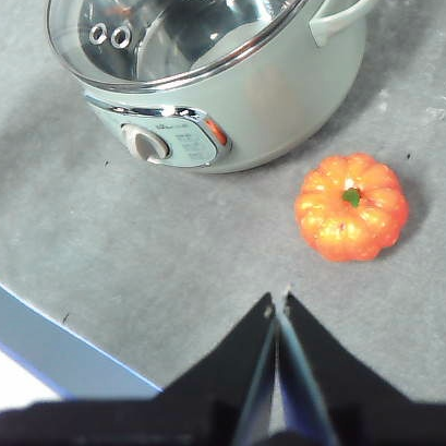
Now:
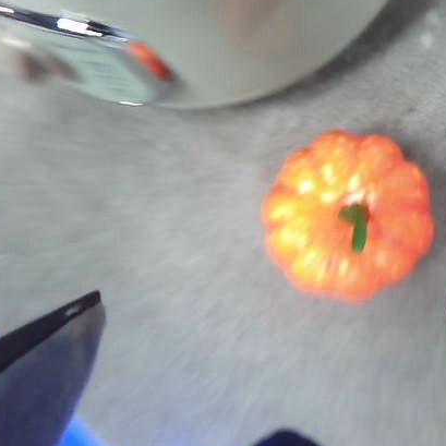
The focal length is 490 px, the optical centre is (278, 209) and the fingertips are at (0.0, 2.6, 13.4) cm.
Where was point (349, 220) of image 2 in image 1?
[349, 199]
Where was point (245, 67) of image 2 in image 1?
[270, 130]
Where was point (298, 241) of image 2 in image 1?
[319, 219]
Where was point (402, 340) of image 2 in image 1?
[407, 288]
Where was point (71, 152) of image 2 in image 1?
[158, 219]
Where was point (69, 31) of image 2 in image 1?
[167, 115]
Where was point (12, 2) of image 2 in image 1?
[131, 105]
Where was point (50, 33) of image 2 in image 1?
[156, 119]
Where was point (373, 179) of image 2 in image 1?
[359, 174]
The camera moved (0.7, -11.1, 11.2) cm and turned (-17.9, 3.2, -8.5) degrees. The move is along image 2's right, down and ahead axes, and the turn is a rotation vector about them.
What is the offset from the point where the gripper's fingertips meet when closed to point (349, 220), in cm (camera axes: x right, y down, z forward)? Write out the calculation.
Match in image 1: (349, 199)
Lens distortion: small
With the camera's turn undone = (349, 199) rotated by (17.9, -3.2, 8.5) degrees = (337, 50)
Disparity in y = 50 - 220 = -170 px
Pixels from centre = 50 - 209 = -159 px
Depth = (focal length * move down - pixels from centre * move ahead) / disparity = (490 * (-11.1) - (-159) * 11.2) / (-170) = (-5439 - (-1780.8)) / (-170) = -3658.2 / (-170) = 21.5 cm
Right of the camera = (x - centre x) * depth / focal length = (349 - 278) * 21.5 / 490 = 3.1 cm
Down from the camera = (y - centre y) * depth / focal length = (220 - 209) * 21.5 / 490 = 0.5 cm
From the fingertips = (right, down, depth) - fingertips = (3.1, 0.5, 21.5) - (0.0, 2.6, 13.4) = (3.1, -2.1, 8.1) cm
Is that point where the fingertips would close? no
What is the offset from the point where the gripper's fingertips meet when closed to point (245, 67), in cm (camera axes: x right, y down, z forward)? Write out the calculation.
Match in image 1: (270, 130)
Lens distortion: small
With the camera's turn undone = (270, 130) rotated by (17.9, -3.2, 8.5) degrees = (265, -44)
Disparity in y = -44 - 67 = -111 px
Pixels from centre = -44 - 209 = -253 px
Depth = (focal length * move down - pixels from centre * move ahead) / disparity = (490 * (-11.1) - (-253) * 11.2) / (-111) = (-5439 - (-2833.6)) / (-111) = -2605.4 / (-111) = 23.5 cm
Right of the camera = (x - centre x) * depth / focal length = (245 - 278) * 23.5 / 490 = -1.6 cm
Down from the camera = (y - centre y) * depth / focal length = (67 - 209) * 23.5 / 490 = -6.8 cm
From the fingertips = (right, down, depth) - fingertips = (-1.6, -6.8, 23.5) - (0.0, 2.6, 13.4) = (-1.6, -9.4, 10.1) cm
Is that point where the fingertips would close? no
